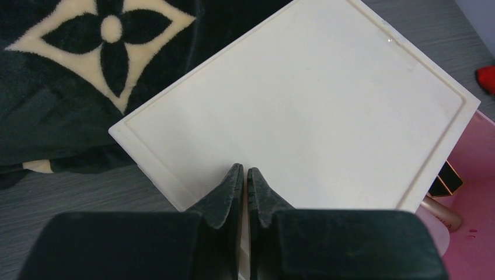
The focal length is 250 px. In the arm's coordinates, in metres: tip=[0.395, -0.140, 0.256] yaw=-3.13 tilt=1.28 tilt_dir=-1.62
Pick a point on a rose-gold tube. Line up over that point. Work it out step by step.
Rose-gold tube: pixel (449, 218)
Where the gripper would land: (242, 173)
Offset right in the picture ≈ 0.213 m
Offset up in the picture ≈ -0.016 m
Picture right, in the arm's axes = (cos(yaw), sin(yaw)) = (cos(-3.13), sin(-3.13)) = (-1.000, -0.012)
Picture up, in the arm's axes = (-sin(yaw), cos(yaw)) = (0.012, -1.000)
Move = offset right × picture right + offset up × picture up = 0.213 × (-1.000, -0.012) + (-0.016) × (0.012, -1.000) = (-0.213, 0.013) m
Goal = tip + move = (0.395, -0.140) + (-0.213, 0.013) = (0.182, -0.127) m
Length of the move = √((-0.213)² + 0.013²) = 0.213 m
Lined up to begin with (within 0.02 m)? 0.213 ≥ 0.02, so no
